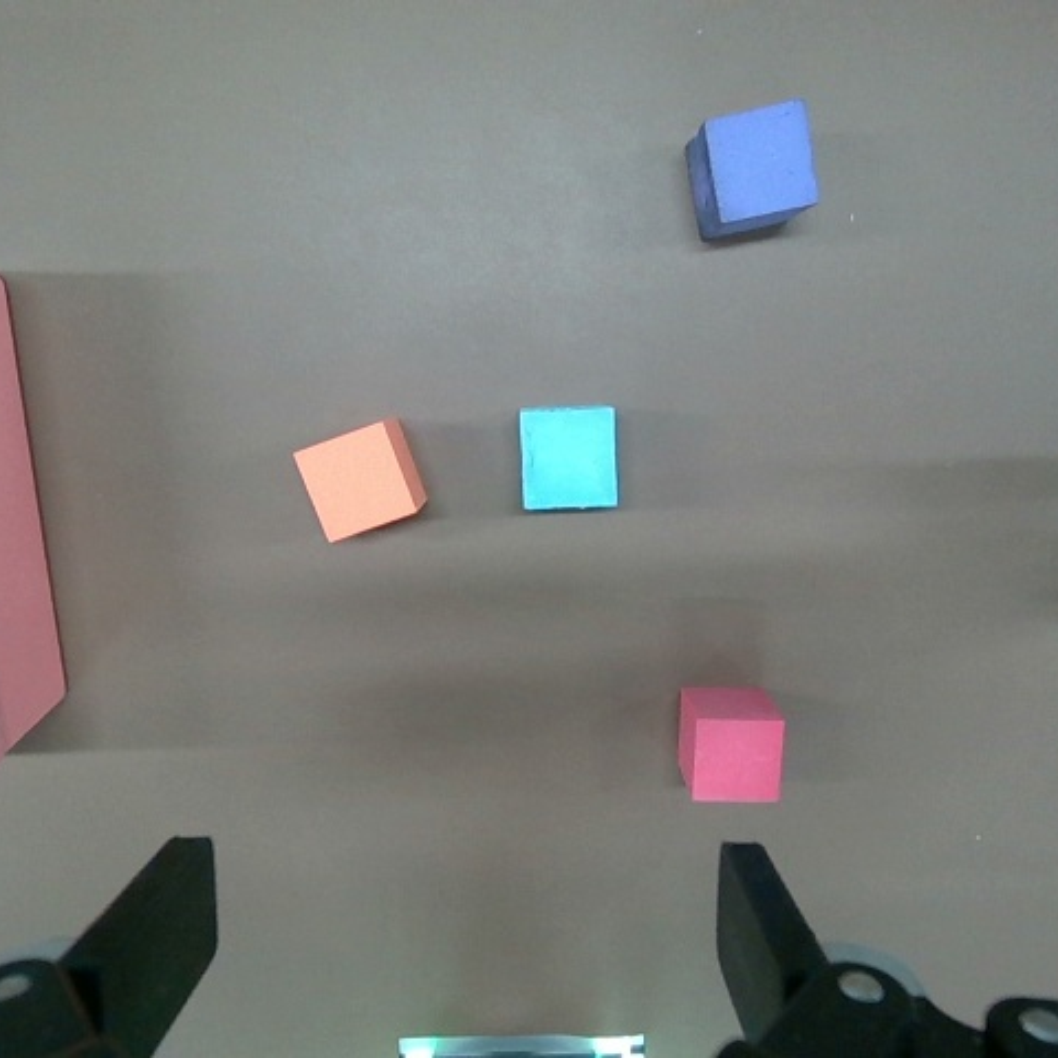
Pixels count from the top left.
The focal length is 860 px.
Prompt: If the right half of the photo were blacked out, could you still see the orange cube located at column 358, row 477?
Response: yes

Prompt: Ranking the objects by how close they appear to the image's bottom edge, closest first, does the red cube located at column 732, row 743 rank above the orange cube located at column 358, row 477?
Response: yes

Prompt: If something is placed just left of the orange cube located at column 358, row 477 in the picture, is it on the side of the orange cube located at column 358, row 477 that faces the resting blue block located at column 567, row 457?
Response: no

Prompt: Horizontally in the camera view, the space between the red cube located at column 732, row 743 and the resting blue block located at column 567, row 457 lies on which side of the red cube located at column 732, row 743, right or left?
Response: left

